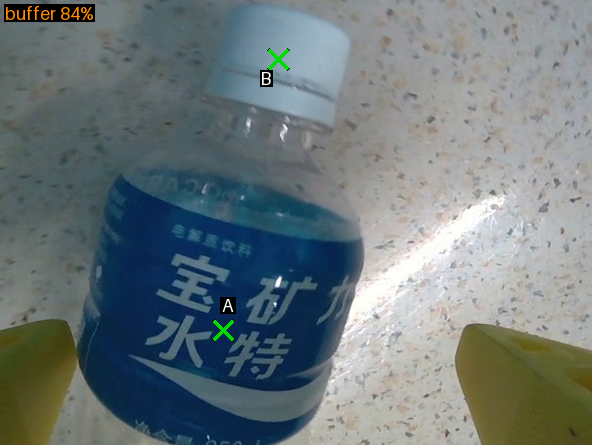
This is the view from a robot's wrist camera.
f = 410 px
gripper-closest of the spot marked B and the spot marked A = spot marked A
